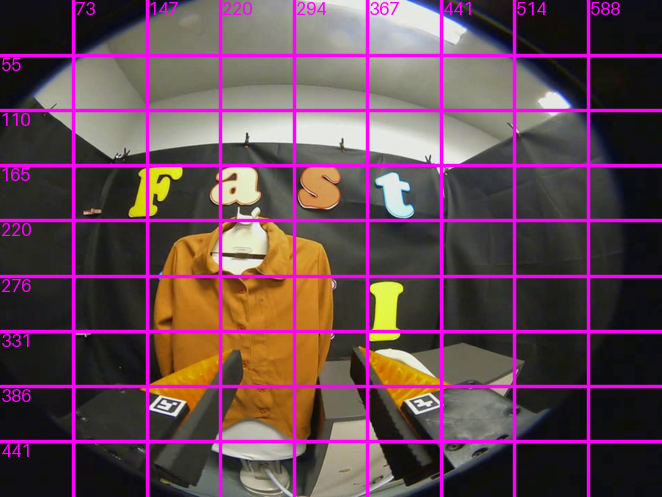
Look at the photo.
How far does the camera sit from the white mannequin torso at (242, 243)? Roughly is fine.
20 inches
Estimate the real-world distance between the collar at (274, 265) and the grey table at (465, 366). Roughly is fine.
23 inches
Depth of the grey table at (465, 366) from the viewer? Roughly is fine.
17 inches
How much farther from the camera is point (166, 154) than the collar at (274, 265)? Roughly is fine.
15 inches
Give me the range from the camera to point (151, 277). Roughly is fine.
29 inches
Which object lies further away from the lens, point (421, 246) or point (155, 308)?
Point (421, 246)
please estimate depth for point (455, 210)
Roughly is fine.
44 inches
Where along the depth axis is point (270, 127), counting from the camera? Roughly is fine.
41 inches
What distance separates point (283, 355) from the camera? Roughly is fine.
17 inches
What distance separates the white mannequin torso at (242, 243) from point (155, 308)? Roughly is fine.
11 inches
